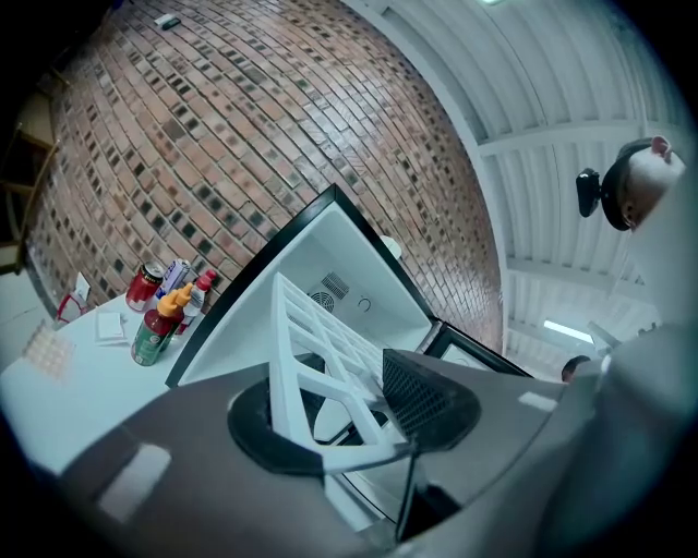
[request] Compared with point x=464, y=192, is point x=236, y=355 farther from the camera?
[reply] nope
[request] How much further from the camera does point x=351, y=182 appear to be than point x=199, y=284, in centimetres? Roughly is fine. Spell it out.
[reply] thirty centimetres
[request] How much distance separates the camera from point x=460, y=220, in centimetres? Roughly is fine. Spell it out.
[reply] ninety-five centimetres
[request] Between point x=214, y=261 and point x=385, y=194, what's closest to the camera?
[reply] point x=214, y=261
